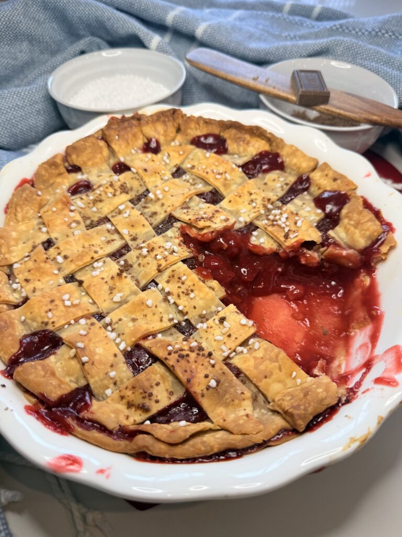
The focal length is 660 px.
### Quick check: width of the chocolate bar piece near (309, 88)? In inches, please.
1.1 inches.

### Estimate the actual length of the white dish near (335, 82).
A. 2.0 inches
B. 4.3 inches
B

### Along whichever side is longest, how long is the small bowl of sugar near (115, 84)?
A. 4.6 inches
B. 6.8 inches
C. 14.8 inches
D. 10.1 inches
A

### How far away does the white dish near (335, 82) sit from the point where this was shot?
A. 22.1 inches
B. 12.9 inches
A

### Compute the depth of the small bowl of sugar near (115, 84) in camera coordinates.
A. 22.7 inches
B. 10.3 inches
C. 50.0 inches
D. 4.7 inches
A

